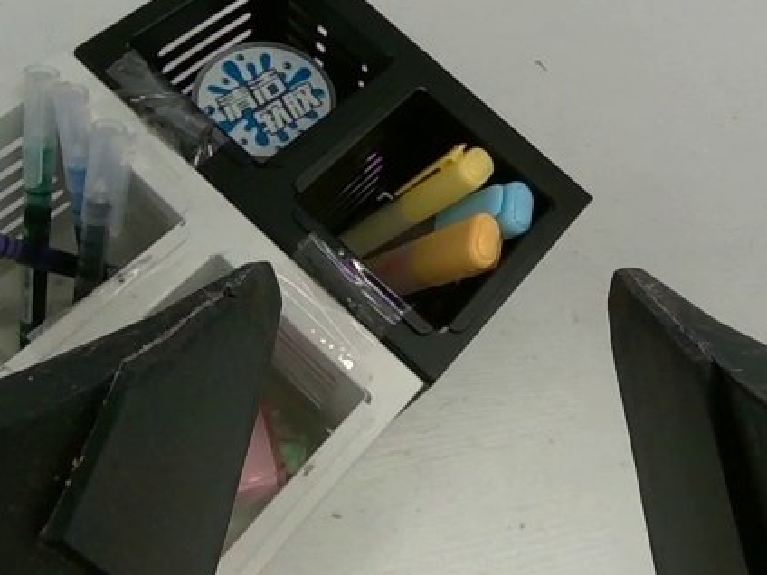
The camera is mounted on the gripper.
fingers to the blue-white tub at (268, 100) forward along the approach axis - 157 mm
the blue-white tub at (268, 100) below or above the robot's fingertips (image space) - above
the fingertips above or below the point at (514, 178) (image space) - below
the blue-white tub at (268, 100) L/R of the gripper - left
